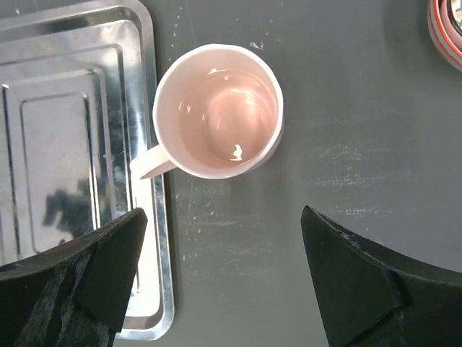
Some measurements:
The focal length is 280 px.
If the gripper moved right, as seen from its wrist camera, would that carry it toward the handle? No
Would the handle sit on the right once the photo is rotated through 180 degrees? Yes
